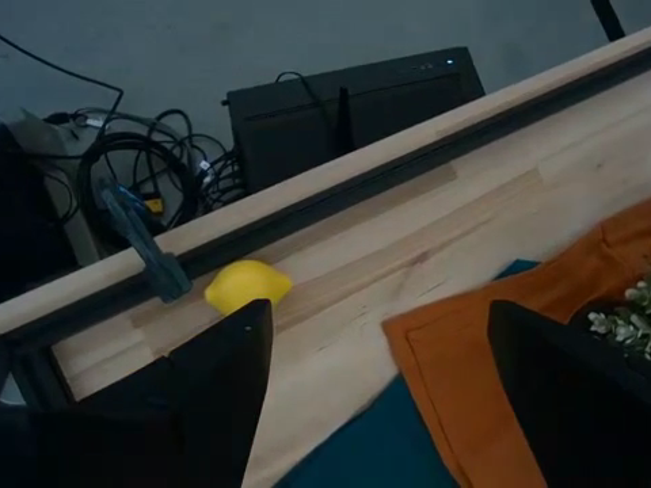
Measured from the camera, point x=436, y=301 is 0.370 meters away.
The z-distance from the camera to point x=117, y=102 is 1.166 meters.
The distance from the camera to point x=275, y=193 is 0.358 meters.
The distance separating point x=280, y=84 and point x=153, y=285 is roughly 0.532 meters.
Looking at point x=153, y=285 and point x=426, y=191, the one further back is point x=426, y=191.
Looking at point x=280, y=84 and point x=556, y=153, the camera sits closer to point x=556, y=153.
